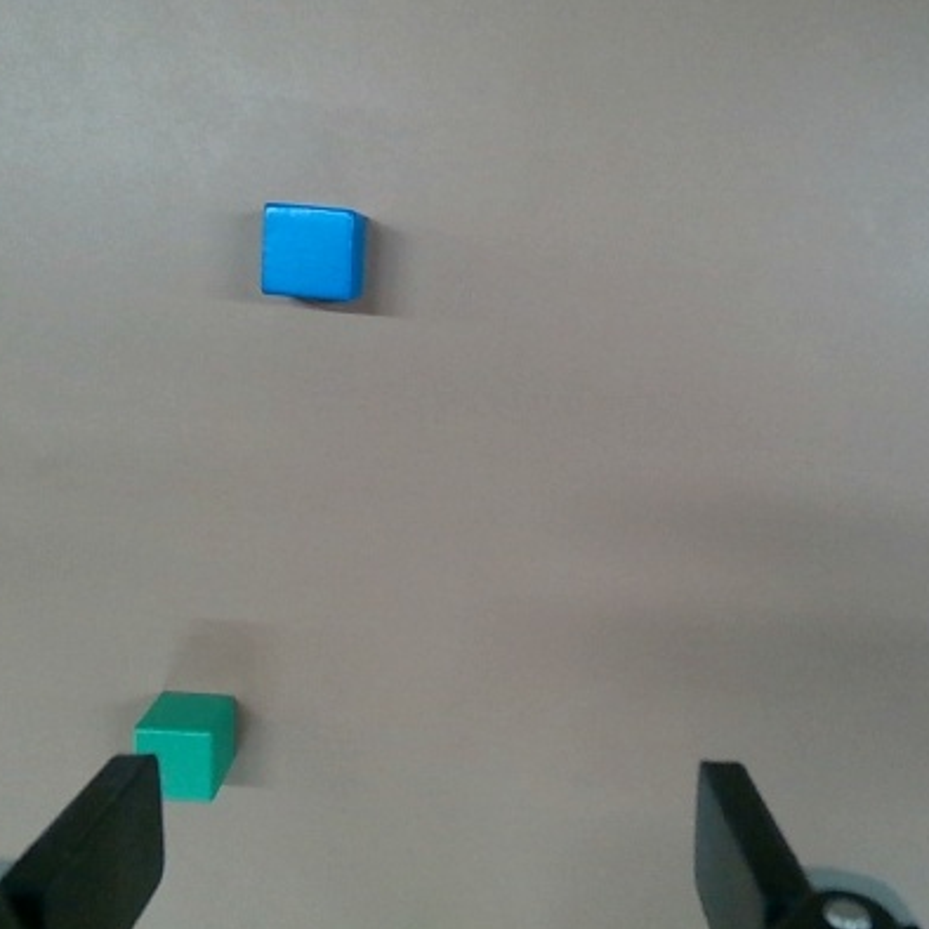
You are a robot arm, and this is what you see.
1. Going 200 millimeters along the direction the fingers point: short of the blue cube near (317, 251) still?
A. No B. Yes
B
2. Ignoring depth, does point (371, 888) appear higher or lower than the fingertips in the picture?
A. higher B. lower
B
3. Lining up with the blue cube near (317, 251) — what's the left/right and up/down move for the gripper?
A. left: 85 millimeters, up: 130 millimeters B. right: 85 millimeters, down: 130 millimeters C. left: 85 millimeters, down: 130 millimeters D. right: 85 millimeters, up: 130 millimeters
A
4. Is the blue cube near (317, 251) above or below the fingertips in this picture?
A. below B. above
B
